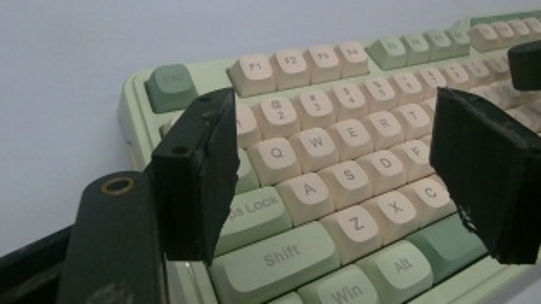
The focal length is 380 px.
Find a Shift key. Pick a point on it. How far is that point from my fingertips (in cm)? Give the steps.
Where the fingertips would meet: at (330, 117), depth ≈ 11.2 cm
Shift key: at (258, 272), depth ≈ 11.4 cm
Ahead = object depth - fingertip depth = 11.4 - 11.2 = 0.2 cm
Right of the fingertips ≈ -2.2 cm
Down from the fingertips ≈ 4.7 cm
Total distance = √(ahead² + right² + down²) = √(0.2² + (-2.2)² + 4.7²) = 5.2 cm
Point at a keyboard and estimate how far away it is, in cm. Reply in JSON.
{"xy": [346, 244], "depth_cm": 12.8}
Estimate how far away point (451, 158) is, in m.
0.095
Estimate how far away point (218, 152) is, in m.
0.083
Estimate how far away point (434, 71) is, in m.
0.208
